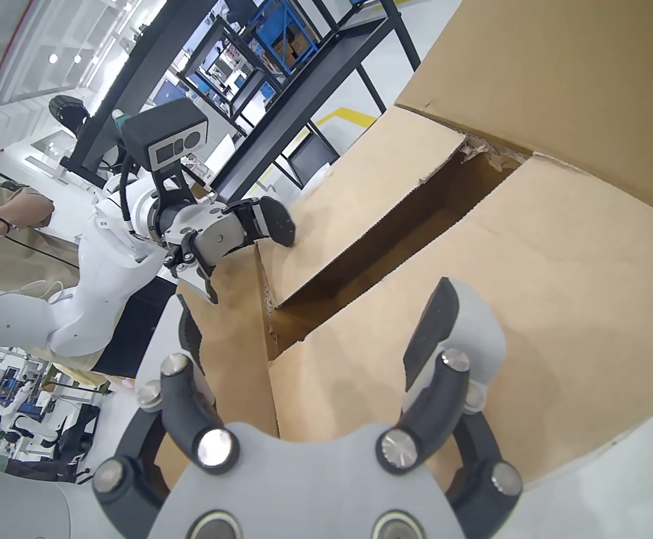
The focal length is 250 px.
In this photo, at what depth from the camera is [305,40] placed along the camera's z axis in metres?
3.056

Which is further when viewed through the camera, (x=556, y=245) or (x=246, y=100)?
(x=246, y=100)

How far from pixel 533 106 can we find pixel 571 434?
173 mm

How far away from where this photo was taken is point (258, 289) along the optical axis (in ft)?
0.859

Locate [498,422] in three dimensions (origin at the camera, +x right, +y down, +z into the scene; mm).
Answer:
(72, 63, 99)

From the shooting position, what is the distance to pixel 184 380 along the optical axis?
73mm

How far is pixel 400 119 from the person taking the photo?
0.237m

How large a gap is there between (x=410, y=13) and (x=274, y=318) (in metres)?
3.125

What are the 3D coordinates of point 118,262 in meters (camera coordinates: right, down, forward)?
(-0.288, -0.010, 0.332)

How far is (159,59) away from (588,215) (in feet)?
2.781

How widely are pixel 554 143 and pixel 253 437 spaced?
7.71 inches

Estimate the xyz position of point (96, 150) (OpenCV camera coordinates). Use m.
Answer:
(-0.547, -0.286, 0.547)

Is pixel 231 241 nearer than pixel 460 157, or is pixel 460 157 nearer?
pixel 460 157

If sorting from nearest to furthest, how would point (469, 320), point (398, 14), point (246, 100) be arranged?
point (469, 320) < point (398, 14) < point (246, 100)

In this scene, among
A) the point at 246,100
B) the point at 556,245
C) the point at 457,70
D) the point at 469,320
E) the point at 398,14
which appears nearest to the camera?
the point at 469,320

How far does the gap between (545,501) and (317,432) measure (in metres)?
0.200

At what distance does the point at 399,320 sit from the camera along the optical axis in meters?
0.147

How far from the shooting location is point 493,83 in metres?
0.163

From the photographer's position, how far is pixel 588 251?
0.102 meters

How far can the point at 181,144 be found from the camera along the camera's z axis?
215mm

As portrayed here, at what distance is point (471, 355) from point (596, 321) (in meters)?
0.068

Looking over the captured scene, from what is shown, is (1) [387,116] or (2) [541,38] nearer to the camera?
(2) [541,38]

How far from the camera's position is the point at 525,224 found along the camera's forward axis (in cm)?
12.3
